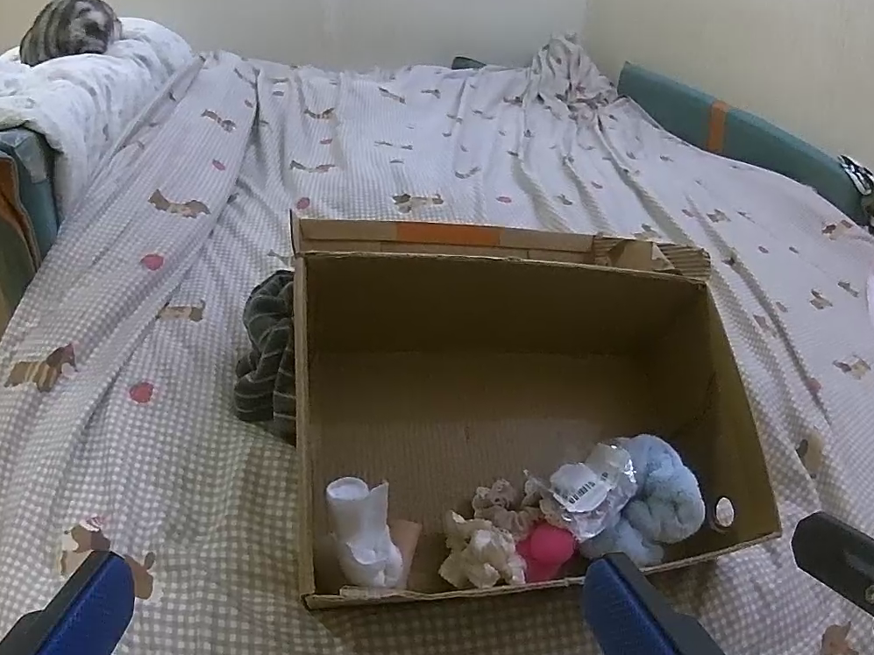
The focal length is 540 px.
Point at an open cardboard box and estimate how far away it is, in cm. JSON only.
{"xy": [528, 299], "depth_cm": 34.0}
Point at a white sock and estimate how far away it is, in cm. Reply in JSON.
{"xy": [359, 531], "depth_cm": 27.5}
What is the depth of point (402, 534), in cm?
32.2
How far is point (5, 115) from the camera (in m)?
0.412
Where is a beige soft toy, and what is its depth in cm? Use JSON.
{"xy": [478, 552], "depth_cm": 28.8}
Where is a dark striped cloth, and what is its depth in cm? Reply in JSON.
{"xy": [269, 360], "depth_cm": 39.3}
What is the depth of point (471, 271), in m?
0.313
